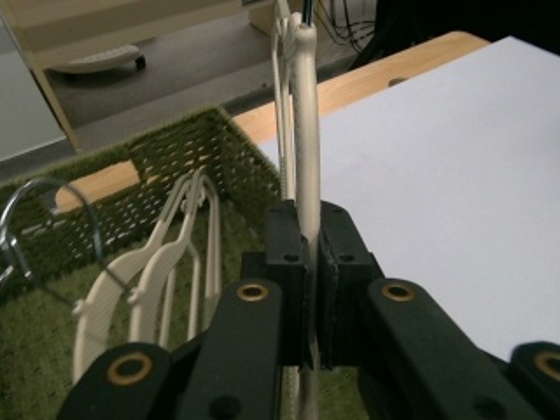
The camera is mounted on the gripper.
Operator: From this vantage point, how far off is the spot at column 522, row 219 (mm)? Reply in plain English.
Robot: Approximately 419 millimeters.
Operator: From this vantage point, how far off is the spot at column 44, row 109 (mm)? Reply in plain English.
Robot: Approximately 1262 millimeters.
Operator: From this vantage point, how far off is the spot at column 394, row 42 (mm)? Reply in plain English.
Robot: Approximately 1626 millimeters.
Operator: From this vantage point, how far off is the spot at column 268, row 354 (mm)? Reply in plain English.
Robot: Approximately 57 millimeters.
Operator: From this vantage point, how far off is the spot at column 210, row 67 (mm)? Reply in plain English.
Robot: Approximately 1845 millimeters.
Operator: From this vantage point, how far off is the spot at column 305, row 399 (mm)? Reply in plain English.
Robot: Approximately 92 millimeters.
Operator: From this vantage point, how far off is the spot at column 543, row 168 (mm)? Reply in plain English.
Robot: Its depth is about 474 millimeters.
